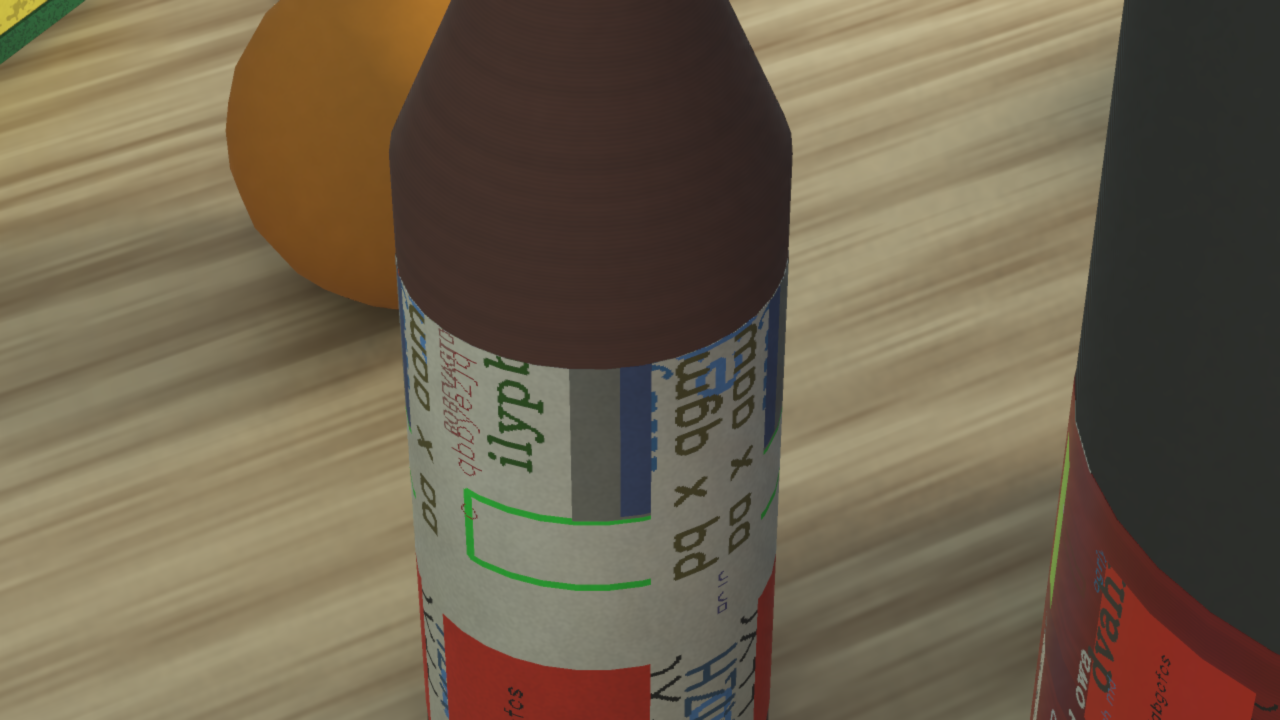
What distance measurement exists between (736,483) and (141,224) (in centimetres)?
21.8

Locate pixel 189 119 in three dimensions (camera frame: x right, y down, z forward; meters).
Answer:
(-0.098, -0.053, 0.611)

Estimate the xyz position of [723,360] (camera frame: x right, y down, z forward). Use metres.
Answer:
(0.012, 0.000, 0.386)

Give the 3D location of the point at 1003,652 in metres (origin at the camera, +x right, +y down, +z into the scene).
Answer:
(0.063, 0.051, 0.485)

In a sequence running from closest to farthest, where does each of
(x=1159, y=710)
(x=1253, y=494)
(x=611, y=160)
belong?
(x=1253, y=494) < (x=1159, y=710) < (x=611, y=160)

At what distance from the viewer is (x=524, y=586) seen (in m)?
0.406

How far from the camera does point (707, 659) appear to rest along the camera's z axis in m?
0.421

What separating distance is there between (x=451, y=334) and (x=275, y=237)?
0.524ft

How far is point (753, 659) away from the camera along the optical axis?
0.434 metres

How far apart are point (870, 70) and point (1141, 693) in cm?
35.2

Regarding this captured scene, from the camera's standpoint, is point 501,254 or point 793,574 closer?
point 501,254

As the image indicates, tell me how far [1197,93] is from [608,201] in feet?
0.421

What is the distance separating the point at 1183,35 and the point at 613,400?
0.484 ft

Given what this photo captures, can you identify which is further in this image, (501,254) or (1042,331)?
(1042,331)

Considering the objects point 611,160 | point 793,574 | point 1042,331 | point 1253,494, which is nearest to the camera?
point 1253,494

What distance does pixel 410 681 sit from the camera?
1.574 ft

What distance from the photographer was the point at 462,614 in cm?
41.8

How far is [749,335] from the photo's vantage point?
0.388 m

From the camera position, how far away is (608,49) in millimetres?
359

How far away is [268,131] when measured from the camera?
1.717ft

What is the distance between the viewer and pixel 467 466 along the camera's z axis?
39.7cm

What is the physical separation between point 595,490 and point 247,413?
0.520ft

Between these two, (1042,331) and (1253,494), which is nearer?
(1253,494)
